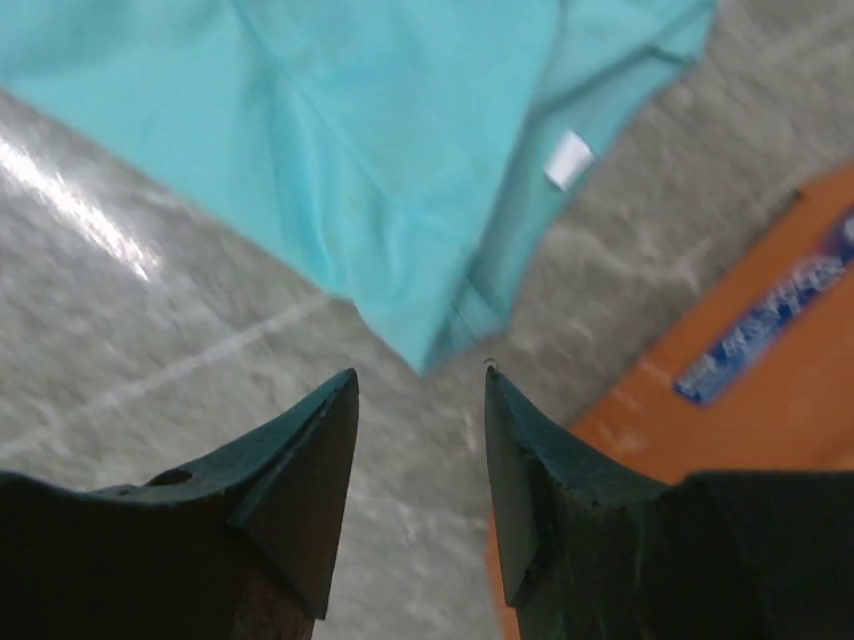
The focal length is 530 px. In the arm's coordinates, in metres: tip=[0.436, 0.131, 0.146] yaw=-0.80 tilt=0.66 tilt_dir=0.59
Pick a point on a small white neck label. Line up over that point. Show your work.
Small white neck label: at (574, 156)
Spot straight below the gripper: (396, 302)
Offset right in the picture ≈ 0.093 m
Offset up in the picture ≈ 0.071 m
Picture right, in the arm's axes = (cos(yaw), sin(yaw)) = (cos(-0.80), sin(-0.80)) = (0.697, -0.717)
Picture up, in the arm's axes = (-sin(yaw), cos(yaw)) = (0.717, 0.697)
Move = offset right * picture right + offset up * picture up = 0.093 * (0.697, -0.717) + 0.071 * (0.717, 0.697) = (0.116, -0.017) m
Target = tip + move = (0.436, 0.131) + (0.116, -0.017) = (0.552, 0.114) m
Distance to move = sqrt(0.116^2 + (-0.017)^2) = 0.117 m
Already lined up (within 0.02 m)? 0.117 >= 0.02, so no
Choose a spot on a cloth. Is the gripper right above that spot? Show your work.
Cloth: at (371, 139)
Spot straight below the gripper: (396, 302)
Offset right in the picture ≈ -0.010 m
Offset up in the picture ≈ 0.078 m
Picture right, in the arm's axes = (cos(yaw), sin(yaw)) = (cos(-0.80), sin(-0.80)) = (0.697, -0.717)
Picture up, in the arm's axes = (-sin(yaw), cos(yaw)) = (0.717, 0.697)
Move = offset right * picture right + offset up * picture up = -0.010 * (0.697, -0.717) + 0.078 * (0.717, 0.697) = (0.049, 0.062) m
Target = tip + move = (0.436, 0.131) + (0.049, 0.062) = (0.485, 0.193) m
Distance to move = sqrt(0.049^2 + 0.062^2) = 0.079 m
Lined up (within 0.02 m)? 0.079 >= 0.02, so no
